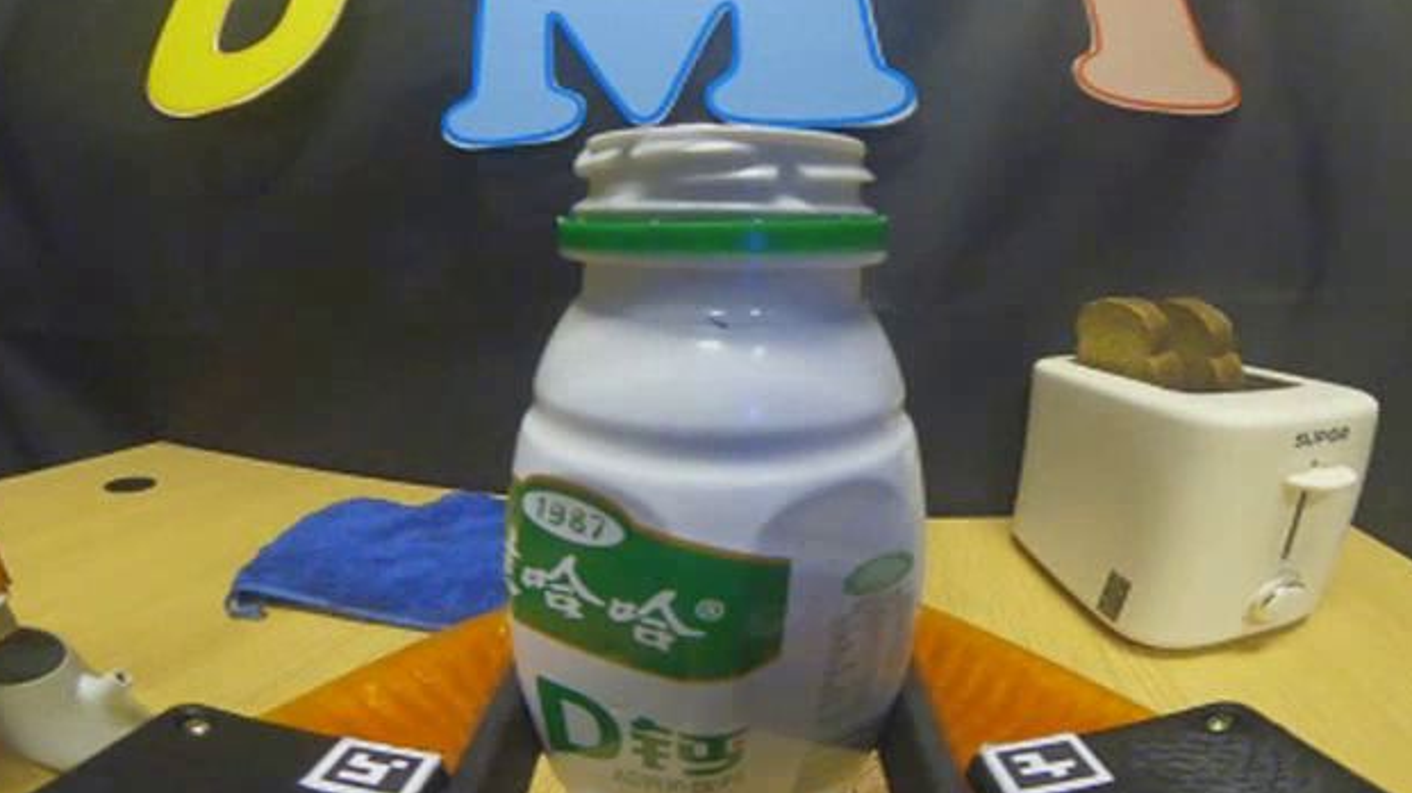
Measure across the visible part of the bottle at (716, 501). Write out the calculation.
Actual span: about 5.4 cm
Edge pixels: (508, 501), (922, 501)
Span in pixels = 922 - 508 = 414 px
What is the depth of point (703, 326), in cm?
7.9
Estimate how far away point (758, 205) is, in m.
0.077
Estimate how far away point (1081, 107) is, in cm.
39.3
